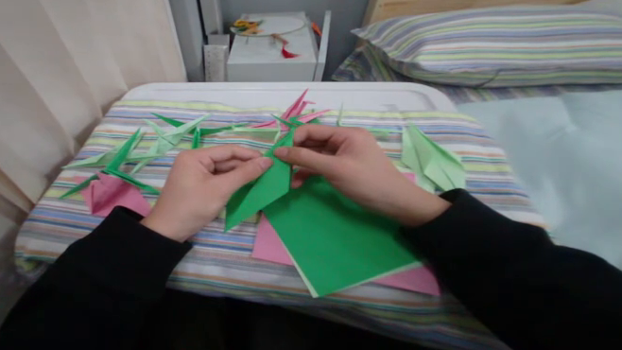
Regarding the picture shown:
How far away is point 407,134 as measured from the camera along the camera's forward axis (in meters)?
0.41

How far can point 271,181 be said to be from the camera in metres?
0.27

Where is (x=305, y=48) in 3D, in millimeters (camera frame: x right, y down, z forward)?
(-8, -463, 806)

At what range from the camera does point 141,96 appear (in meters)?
0.40

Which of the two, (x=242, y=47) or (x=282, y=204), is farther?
(x=242, y=47)

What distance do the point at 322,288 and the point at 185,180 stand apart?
0.15m

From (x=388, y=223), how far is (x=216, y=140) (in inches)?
8.33

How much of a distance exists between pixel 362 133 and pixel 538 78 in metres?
0.80

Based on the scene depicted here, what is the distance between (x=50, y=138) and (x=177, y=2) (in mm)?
608

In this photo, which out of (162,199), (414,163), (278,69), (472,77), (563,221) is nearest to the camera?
(162,199)

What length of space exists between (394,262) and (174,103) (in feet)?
1.17

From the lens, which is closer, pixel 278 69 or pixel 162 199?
pixel 162 199

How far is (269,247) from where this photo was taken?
0.29 metres

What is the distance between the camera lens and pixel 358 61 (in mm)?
1160

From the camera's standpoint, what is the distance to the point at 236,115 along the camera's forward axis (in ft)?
1.29

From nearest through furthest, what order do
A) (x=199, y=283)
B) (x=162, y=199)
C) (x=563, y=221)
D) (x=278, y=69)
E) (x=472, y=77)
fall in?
1. (x=162, y=199)
2. (x=199, y=283)
3. (x=563, y=221)
4. (x=278, y=69)
5. (x=472, y=77)

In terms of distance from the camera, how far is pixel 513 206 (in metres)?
0.36

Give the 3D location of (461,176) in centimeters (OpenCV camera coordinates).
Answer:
(14.4, -0.3, 36.8)

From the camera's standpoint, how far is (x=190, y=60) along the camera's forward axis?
779 mm

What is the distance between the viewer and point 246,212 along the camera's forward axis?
27.0 cm

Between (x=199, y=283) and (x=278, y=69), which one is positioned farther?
(x=278, y=69)

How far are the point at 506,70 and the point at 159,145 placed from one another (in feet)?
2.78

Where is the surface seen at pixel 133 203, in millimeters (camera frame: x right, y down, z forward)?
(-180, 42, 283)
